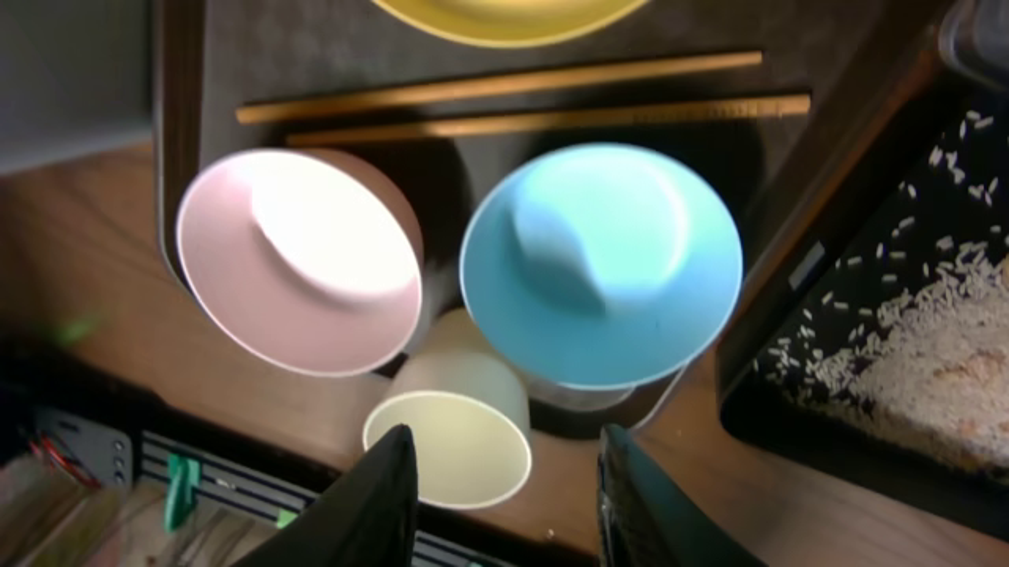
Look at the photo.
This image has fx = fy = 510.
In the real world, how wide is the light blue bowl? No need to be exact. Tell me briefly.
I'd put it at 12 centimeters.
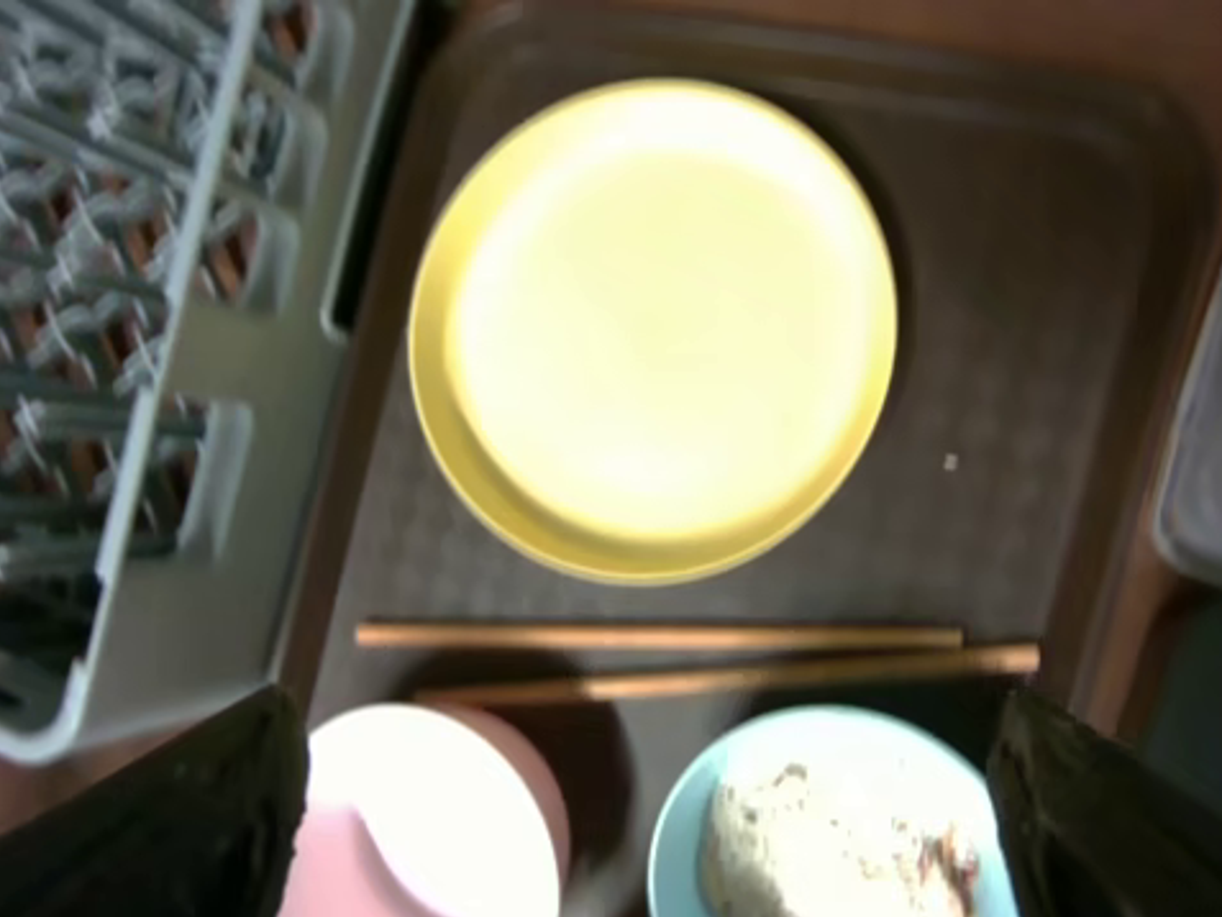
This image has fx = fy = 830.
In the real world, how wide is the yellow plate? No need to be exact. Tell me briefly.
I'd put it at 18 centimeters.
